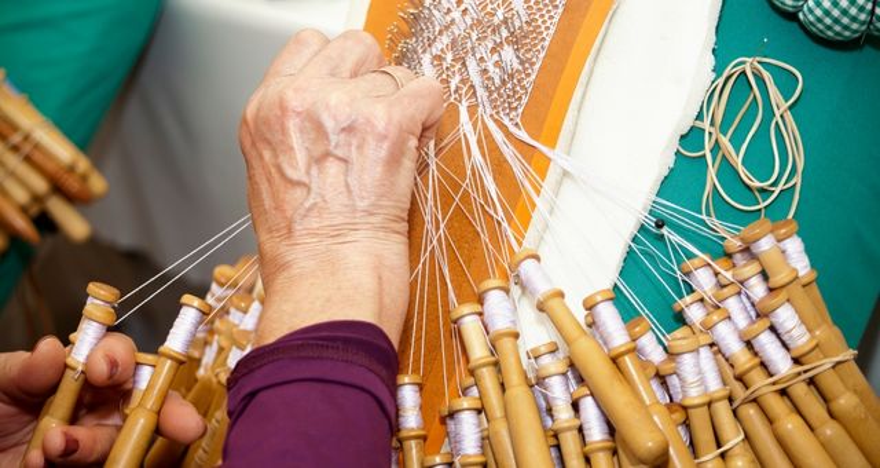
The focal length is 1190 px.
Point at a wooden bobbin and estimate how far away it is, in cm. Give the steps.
Position in the image: (811, 315)
Opposite edges: (750, 225), (879, 420)
Apparent size = √((879 - 750)² + (420 - 225)²) = 234 px
Physical size ≈ 11.5 cm
Depth = focal length × physical size / apparent size = 1190 × 11.5 / 234 = 58.5 cm
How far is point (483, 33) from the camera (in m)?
0.665
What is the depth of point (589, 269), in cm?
64.0
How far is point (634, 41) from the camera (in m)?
0.677
